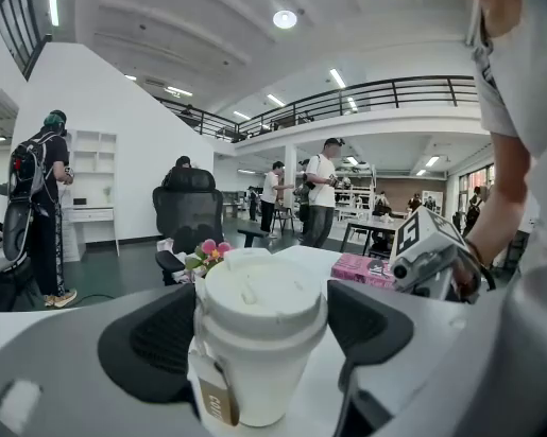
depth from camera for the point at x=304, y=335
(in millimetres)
79 mm
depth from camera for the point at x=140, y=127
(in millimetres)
2005 mm
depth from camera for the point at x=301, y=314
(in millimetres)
79 mm
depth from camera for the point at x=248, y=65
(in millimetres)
4417 mm
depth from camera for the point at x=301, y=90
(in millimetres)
5177 mm
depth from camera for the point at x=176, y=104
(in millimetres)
3617 mm
